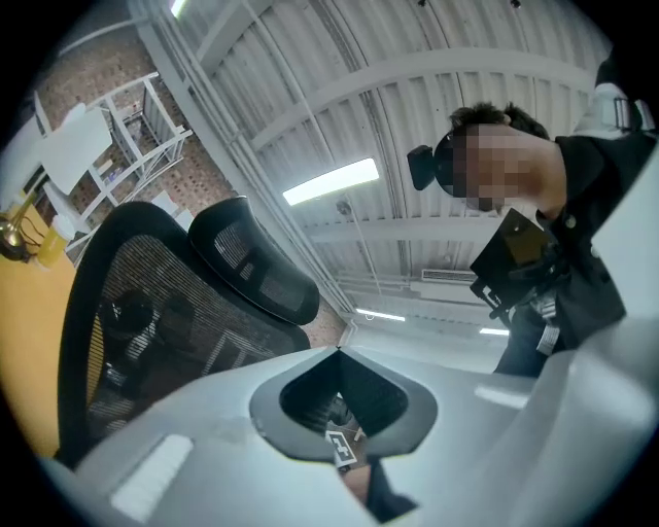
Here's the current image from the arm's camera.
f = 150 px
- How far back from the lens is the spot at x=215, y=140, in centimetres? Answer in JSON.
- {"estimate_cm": 152.2}
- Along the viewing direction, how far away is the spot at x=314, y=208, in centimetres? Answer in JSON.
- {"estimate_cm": 245.9}
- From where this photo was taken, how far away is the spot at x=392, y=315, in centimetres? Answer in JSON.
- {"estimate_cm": 312.3}
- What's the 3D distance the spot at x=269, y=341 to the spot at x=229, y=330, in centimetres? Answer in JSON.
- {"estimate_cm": 10.8}
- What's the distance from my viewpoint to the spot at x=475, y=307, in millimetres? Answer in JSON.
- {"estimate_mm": 2216}
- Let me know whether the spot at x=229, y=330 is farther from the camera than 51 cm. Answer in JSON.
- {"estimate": false}
